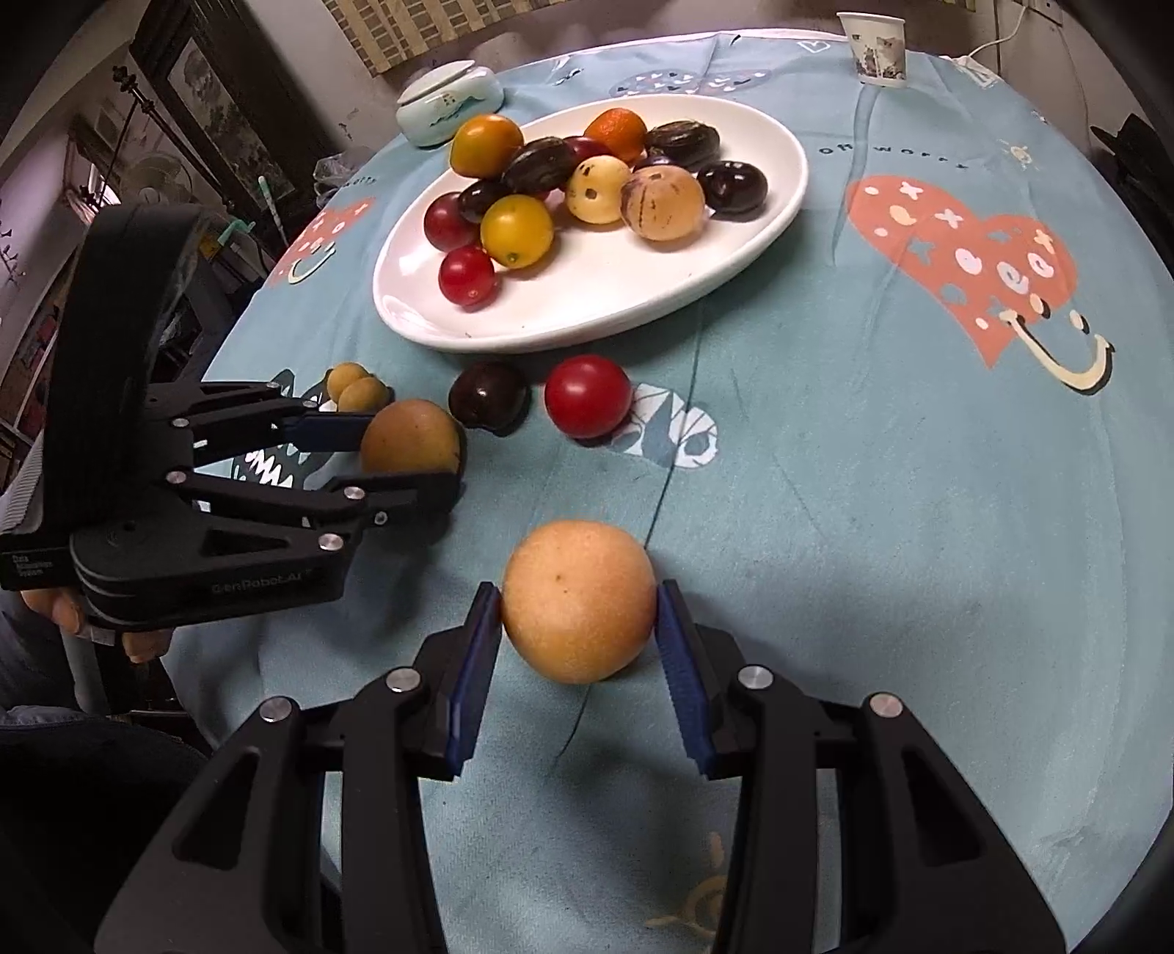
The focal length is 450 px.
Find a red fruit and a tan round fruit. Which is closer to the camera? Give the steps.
Red fruit: at (588, 389), depth: about 15.3 cm
Tan round fruit: at (580, 584), depth: about 10.5 cm
Depths: 10.5 < 15.3
Closer to the camera: tan round fruit
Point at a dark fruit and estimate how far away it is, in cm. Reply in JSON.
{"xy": [735, 187], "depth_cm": 16.9}
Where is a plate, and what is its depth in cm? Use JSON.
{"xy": [601, 282], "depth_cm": 19.8}
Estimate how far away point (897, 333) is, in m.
0.14
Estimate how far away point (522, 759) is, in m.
0.13
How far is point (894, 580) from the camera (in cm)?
11.4
